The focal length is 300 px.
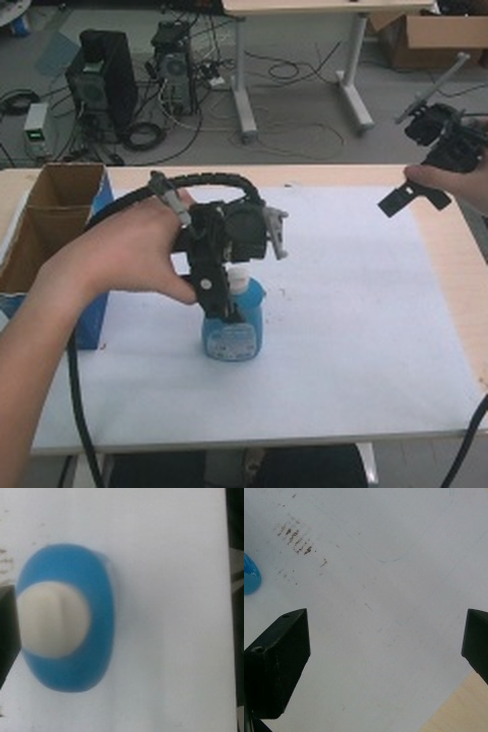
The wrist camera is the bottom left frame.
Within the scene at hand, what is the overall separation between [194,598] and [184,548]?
0.174 ft

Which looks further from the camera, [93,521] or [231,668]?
[231,668]

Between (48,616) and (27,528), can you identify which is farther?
(27,528)

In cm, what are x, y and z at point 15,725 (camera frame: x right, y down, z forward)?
(-11.9, 13.0, 33.1)

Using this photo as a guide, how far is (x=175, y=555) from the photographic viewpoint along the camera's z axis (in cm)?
30.5

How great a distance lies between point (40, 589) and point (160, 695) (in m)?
0.25

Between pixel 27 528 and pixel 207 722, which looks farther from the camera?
pixel 207 722

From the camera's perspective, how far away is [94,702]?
0.33 m

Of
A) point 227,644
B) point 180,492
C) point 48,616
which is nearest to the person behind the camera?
point 48,616

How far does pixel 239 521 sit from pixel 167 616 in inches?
8.83

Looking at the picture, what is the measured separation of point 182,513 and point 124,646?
15.0cm

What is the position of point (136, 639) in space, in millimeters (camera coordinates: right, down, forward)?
(15, 31, 317)

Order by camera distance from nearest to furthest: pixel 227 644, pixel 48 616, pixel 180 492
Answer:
pixel 48 616 < pixel 180 492 < pixel 227 644

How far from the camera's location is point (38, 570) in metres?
0.14

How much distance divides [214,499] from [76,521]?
0.464 ft

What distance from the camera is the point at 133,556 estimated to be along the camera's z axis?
0.30m

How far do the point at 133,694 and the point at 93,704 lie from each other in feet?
0.15

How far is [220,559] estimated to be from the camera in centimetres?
30.6

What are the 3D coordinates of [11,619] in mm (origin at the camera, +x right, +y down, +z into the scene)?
(-40, 3, 105)

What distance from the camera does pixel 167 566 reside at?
0.31 metres

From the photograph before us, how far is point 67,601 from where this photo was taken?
0.12m

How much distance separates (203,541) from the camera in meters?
0.30

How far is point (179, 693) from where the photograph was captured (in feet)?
1.07
